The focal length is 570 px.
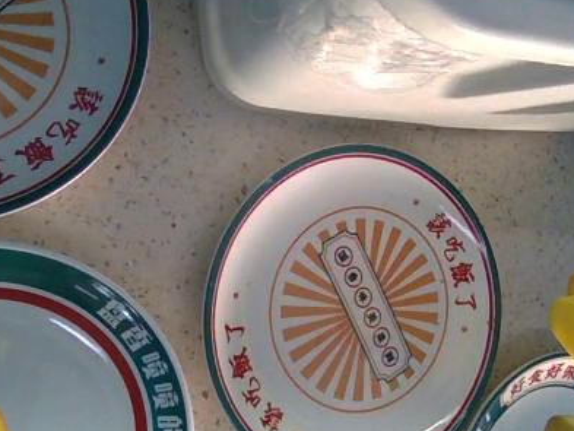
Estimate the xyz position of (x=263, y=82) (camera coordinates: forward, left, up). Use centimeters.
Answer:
(24.0, 1.0, 5.5)

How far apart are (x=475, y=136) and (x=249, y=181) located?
0.503ft

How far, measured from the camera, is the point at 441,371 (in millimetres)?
331

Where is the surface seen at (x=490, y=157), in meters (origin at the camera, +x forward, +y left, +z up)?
(0.362, -0.127, 0.036)

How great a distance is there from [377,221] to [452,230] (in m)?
0.047

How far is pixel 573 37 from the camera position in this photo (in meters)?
0.146

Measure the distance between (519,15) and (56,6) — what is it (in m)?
0.205

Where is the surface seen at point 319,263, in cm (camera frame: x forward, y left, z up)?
(30.3, -1.7, -2.6)

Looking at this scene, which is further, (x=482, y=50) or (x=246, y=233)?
(x=246, y=233)

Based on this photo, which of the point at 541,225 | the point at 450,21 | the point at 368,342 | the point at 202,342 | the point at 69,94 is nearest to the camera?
the point at 450,21

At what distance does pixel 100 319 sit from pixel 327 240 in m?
0.124

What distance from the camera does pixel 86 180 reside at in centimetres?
26.2

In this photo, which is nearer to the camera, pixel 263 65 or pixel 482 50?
pixel 482 50

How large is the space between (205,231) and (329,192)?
0.228 feet

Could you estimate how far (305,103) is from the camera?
10.24 inches

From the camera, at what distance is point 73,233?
0.258 metres

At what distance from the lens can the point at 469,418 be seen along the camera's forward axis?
34.7 cm

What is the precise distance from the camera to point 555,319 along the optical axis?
26.9 cm

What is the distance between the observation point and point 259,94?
25.8 centimetres

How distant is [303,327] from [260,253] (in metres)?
0.047

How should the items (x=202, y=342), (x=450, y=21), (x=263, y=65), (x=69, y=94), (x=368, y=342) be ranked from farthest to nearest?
1. (x=368, y=342)
2. (x=202, y=342)
3. (x=69, y=94)
4. (x=263, y=65)
5. (x=450, y=21)

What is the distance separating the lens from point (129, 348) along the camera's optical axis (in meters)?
0.252

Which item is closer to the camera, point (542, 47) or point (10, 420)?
point (542, 47)
